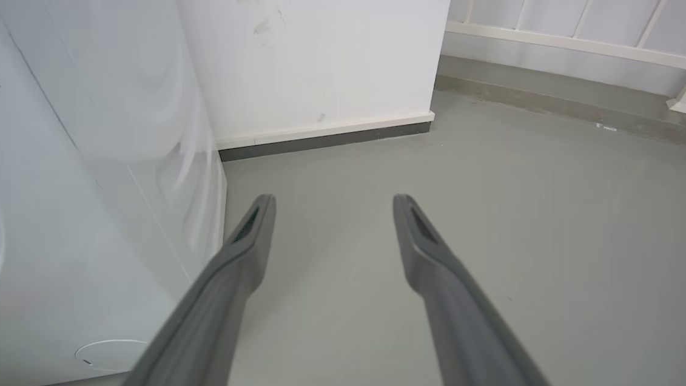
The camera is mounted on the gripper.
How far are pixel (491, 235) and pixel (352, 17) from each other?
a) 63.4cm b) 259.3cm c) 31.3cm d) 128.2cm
a
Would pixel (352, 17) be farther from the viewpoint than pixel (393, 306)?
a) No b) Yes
b
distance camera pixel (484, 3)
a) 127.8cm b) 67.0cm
a
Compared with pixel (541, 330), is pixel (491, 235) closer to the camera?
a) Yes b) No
b
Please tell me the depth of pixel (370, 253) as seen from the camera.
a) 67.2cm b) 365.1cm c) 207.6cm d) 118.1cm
a
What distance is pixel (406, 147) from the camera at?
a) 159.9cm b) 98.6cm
b
